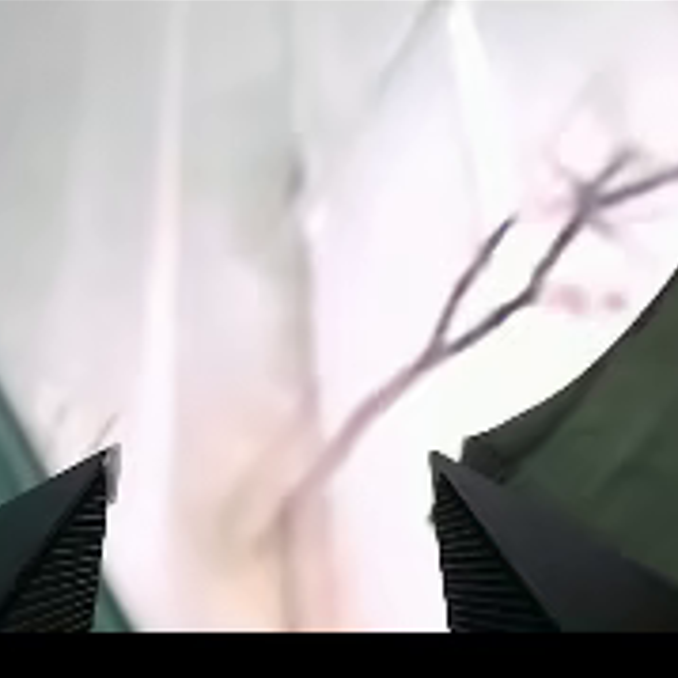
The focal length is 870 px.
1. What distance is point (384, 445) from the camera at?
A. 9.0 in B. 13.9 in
B.
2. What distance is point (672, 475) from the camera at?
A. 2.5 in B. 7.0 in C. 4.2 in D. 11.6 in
D.
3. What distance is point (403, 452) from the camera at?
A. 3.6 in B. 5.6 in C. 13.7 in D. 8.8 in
C.
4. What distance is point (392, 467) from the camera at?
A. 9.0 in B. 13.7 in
B.
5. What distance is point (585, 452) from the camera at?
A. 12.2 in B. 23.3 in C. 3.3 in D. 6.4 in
A.
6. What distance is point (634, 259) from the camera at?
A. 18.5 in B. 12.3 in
B.
